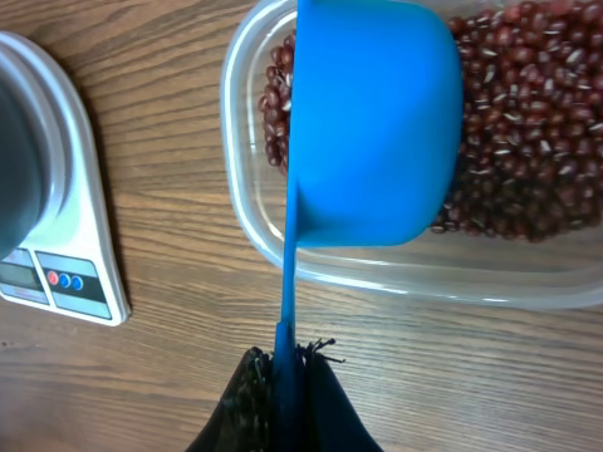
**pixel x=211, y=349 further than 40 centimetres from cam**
no

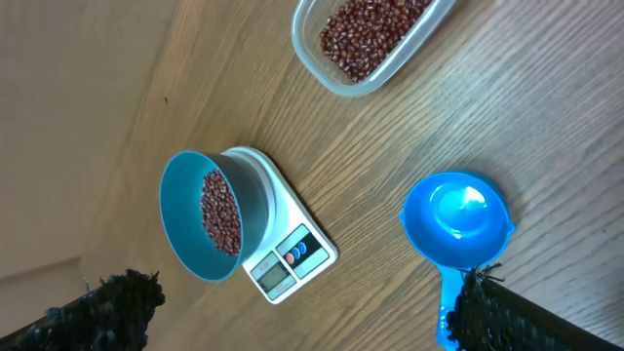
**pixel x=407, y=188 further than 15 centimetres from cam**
yes

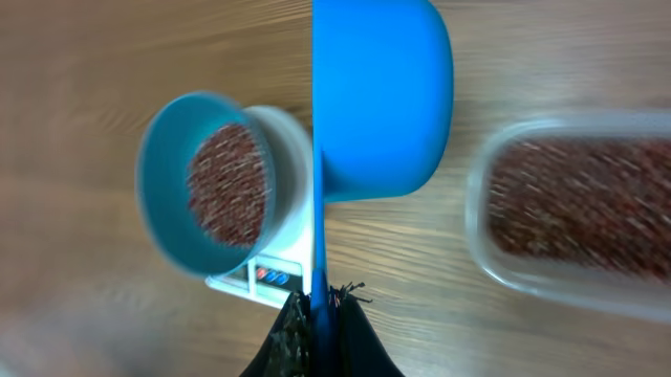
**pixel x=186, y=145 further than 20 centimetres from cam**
yes

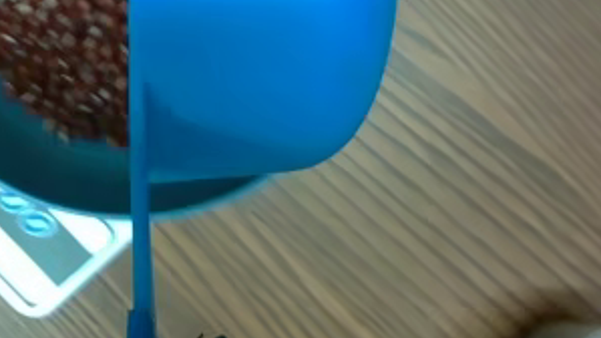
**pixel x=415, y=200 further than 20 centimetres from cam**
yes

